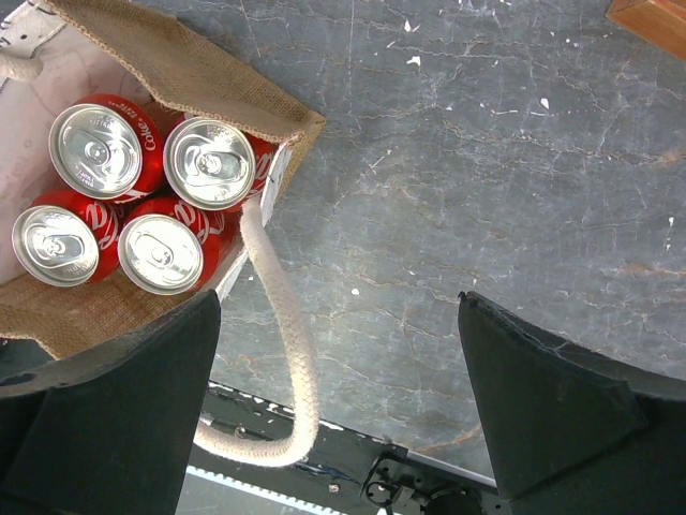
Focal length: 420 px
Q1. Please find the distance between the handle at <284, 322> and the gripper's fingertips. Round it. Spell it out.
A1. two centimetres

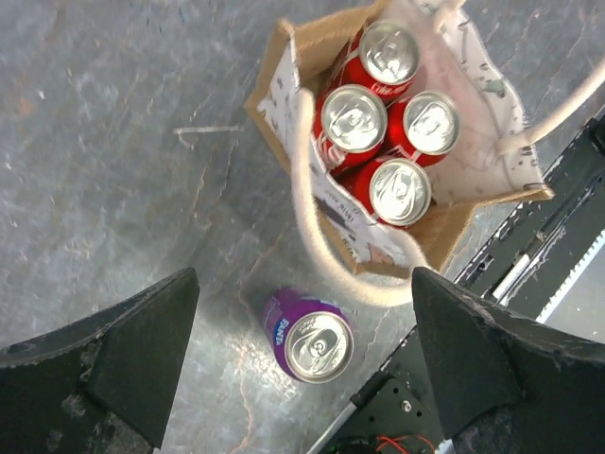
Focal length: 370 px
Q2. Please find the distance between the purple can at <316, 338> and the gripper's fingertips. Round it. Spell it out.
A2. fourteen centimetres

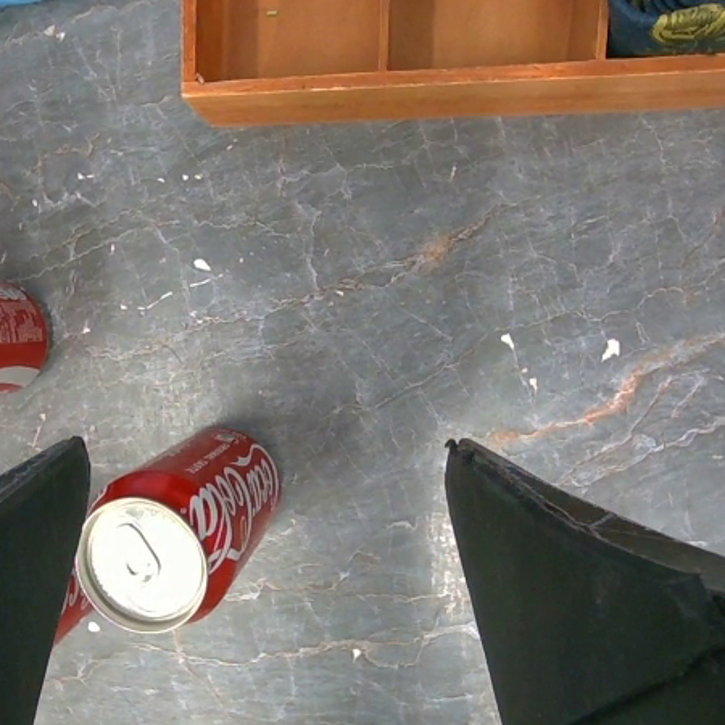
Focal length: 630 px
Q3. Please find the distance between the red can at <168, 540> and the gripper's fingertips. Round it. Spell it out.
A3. ten centimetres

